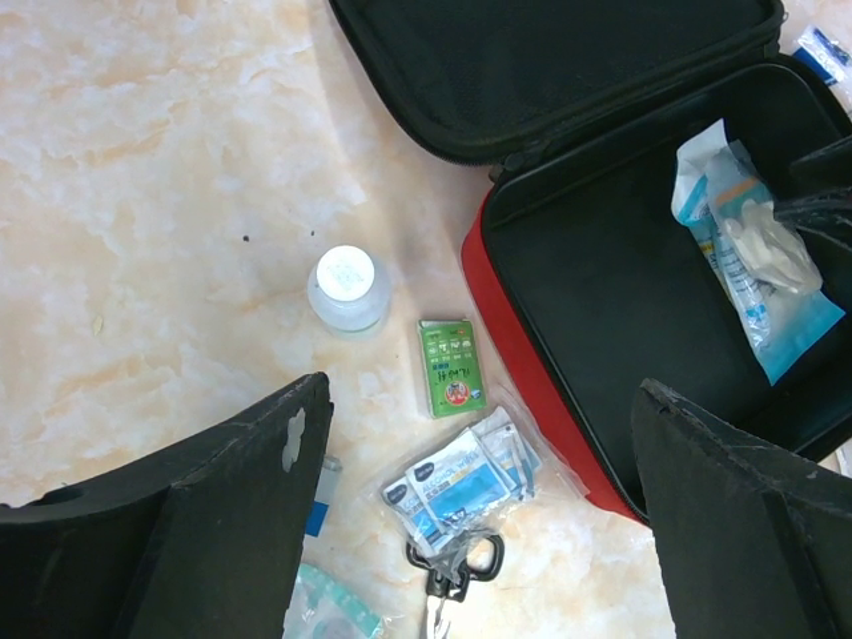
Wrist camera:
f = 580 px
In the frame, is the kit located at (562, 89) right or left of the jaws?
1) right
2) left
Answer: 1
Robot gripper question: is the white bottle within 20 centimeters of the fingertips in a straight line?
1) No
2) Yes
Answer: 2
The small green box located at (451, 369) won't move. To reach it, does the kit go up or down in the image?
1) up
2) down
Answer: 2
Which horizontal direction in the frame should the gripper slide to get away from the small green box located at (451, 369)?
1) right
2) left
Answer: 1
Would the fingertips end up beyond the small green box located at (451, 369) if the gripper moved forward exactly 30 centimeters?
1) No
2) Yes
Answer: 2
